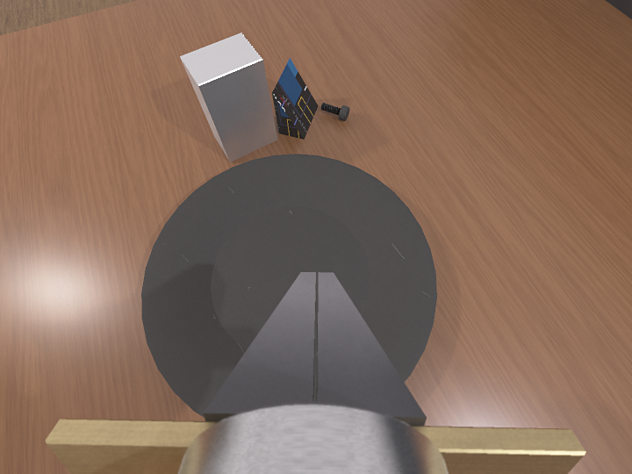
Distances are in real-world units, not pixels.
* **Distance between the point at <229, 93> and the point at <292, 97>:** 78 mm
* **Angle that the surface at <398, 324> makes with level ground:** 16°
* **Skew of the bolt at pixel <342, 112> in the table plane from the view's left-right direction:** 25°
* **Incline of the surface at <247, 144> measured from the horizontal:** 90°
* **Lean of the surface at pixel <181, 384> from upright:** 74°
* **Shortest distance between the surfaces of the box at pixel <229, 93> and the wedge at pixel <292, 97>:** 5 mm
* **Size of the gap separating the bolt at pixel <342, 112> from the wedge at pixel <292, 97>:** 8 mm
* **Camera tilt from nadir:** 25°
